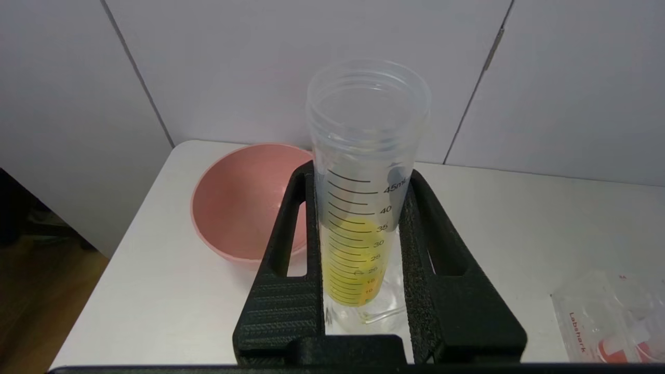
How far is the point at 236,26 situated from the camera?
0.343m

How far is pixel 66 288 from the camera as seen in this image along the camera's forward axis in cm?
112.9

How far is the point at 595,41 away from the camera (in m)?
0.318

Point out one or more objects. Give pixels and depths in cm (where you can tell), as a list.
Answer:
- yellow tube (358,249): 12.1 cm
- beaker (380,311)

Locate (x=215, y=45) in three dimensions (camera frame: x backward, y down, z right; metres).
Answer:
(-0.363, -0.151, -0.124)

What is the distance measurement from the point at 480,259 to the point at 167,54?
0.428m

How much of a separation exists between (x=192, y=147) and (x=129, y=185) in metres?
0.223

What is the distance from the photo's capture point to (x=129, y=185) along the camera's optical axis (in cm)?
61.5

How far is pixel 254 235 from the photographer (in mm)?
396

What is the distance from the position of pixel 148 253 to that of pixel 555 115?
50.2 centimetres

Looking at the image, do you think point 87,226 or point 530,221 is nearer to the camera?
point 530,221

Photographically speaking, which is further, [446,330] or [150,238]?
[150,238]

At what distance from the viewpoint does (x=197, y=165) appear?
0.467m

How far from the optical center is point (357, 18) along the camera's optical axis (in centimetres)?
32.5

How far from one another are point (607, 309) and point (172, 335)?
407mm

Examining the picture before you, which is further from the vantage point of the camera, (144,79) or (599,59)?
(144,79)

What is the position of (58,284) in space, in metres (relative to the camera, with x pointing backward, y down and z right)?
(-1.134, 0.343, -0.924)

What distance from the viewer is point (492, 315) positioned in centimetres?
6.8
